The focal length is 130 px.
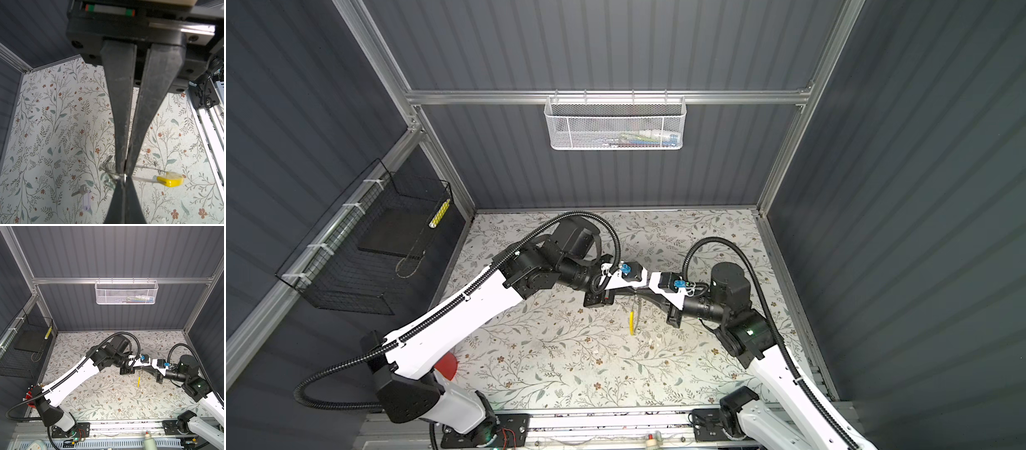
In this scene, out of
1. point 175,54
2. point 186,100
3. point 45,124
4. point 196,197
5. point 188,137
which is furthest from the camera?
point 45,124

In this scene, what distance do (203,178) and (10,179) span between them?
0.633m

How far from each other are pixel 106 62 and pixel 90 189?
15.77 inches

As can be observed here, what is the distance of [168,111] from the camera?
388mm

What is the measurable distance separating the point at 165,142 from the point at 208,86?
0.707 feet

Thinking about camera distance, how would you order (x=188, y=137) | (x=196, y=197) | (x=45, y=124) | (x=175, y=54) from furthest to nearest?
(x=45, y=124) > (x=188, y=137) > (x=196, y=197) > (x=175, y=54)

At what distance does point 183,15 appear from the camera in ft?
0.229

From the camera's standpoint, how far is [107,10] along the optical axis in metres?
0.075

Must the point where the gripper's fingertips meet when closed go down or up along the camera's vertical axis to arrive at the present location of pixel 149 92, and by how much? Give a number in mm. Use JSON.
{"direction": "up", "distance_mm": 61}

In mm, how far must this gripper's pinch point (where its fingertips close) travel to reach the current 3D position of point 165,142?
309

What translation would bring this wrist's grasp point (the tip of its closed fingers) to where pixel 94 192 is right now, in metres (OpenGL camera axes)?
(-0.057, -0.172, -0.285)

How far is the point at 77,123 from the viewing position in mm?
484

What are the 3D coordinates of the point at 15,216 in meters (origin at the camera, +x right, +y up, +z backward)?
(-0.306, -0.313, -0.435)

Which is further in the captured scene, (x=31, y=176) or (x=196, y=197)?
(x=31, y=176)

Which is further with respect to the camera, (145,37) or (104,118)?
(104,118)

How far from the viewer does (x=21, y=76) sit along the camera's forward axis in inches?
28.13

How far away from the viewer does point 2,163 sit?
53.6 centimetres

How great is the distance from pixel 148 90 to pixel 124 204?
0.060m

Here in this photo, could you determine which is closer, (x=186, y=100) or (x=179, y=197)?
(x=179, y=197)

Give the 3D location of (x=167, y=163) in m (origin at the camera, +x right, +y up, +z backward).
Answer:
(0.156, -0.135, -0.341)

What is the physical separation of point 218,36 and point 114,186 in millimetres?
379

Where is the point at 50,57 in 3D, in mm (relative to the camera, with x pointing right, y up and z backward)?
(-315, 266, -693)

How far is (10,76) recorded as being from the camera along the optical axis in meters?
0.668

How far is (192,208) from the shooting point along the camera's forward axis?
290 mm

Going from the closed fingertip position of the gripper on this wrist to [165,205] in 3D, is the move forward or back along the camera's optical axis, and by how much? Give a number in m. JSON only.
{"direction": "forward", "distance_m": 0.217}

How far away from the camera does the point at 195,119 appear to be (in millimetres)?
353

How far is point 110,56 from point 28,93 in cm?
67.8
